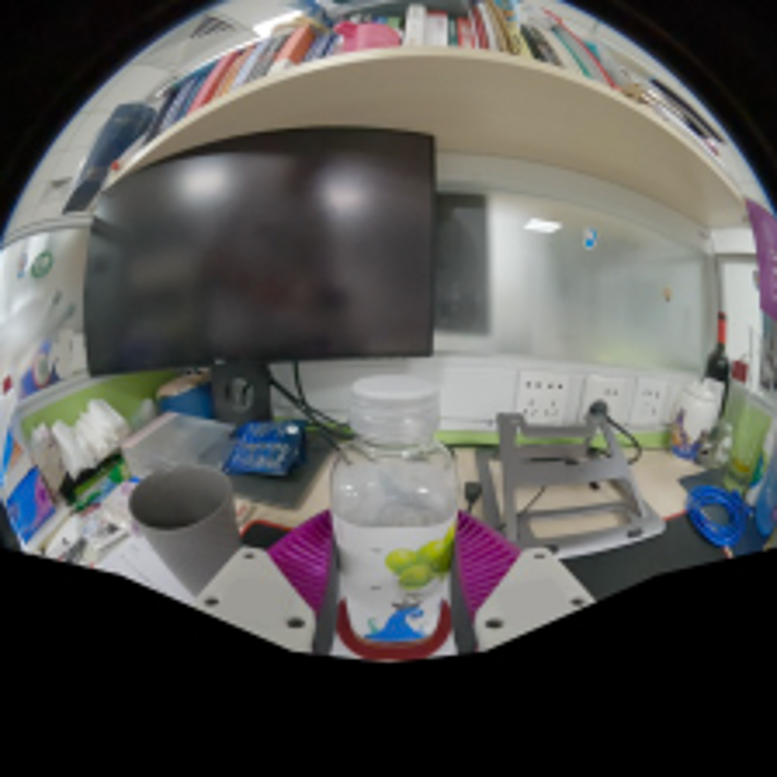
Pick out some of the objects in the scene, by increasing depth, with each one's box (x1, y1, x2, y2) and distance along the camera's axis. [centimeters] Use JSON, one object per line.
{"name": "gray cup", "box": [128, 465, 239, 597], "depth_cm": 19.1}
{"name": "gray laptop stand", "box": [496, 413, 666, 558], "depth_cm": 31.9}
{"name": "black monitor", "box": [83, 128, 434, 375], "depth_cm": 32.1}
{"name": "blue package", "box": [222, 420, 305, 475], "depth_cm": 37.2}
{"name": "white power socket", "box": [579, 375, 631, 423], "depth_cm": 39.7}
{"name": "white power socket", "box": [517, 371, 569, 427], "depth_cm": 42.0}

